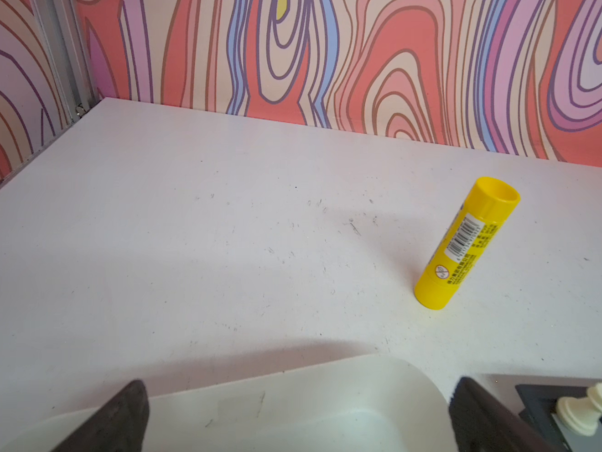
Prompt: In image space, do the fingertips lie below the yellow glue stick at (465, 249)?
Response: Yes.

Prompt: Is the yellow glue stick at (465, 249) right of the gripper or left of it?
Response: Hmm, right.

